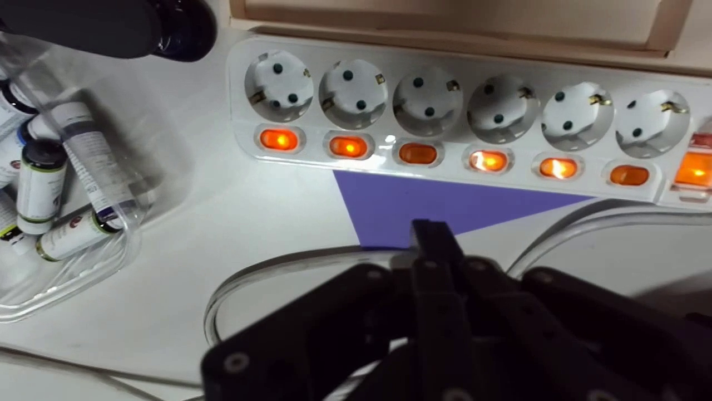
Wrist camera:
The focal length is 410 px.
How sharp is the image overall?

Somewhat soft and grainy

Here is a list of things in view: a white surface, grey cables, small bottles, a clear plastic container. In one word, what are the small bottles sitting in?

Container

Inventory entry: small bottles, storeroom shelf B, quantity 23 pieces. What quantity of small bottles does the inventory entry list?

The entry lists 23 pieces.

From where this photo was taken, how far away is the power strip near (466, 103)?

0.230 metres

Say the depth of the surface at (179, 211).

0.310 metres

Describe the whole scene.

A white power strip with a row of round sockets and orange switches lies on a white surface, near a wooden frame or box edge. A purple piece of material and grey cables are below it, and a clear container of small bottles is on the left. Dark gripper parts fill much of the bottom of the view.

